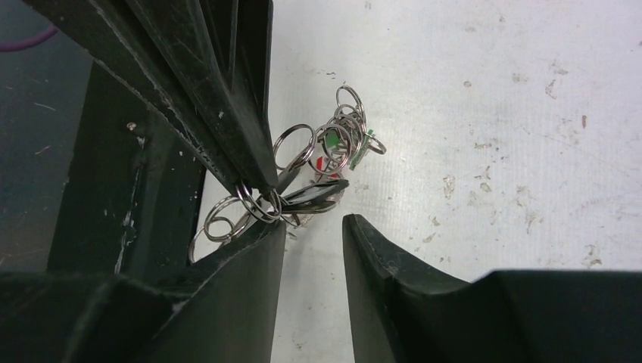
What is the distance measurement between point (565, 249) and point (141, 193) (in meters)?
0.387

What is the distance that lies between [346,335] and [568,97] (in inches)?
11.73

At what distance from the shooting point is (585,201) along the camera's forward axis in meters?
0.288

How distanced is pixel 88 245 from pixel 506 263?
38.0cm

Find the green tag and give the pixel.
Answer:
(331, 141)

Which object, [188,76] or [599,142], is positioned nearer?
[188,76]

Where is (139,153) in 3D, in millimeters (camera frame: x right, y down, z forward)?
(-174, -26, 318)

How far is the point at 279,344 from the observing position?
28.4cm

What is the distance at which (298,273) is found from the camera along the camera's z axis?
0.292 meters

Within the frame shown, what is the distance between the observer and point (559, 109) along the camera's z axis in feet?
0.991

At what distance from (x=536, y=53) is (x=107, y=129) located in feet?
1.393

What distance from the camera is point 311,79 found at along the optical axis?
322 millimetres

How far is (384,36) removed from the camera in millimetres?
324

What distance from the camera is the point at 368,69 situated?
0.320 metres

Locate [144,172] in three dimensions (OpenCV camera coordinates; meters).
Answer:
(-0.167, -0.008, 0.315)

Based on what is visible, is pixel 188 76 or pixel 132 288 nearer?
pixel 132 288

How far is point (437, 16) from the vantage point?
324 millimetres

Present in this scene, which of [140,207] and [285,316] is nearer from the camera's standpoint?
[285,316]
